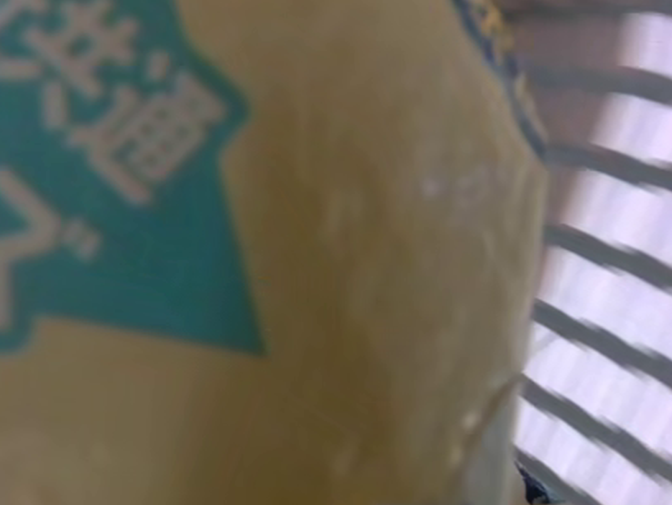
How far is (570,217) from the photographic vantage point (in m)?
0.260

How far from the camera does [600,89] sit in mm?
247

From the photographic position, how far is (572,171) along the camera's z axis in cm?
25.7

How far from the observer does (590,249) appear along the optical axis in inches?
10.14

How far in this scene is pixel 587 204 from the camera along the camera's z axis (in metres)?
0.255

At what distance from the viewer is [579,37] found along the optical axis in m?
0.249

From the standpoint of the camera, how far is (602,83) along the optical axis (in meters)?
0.247
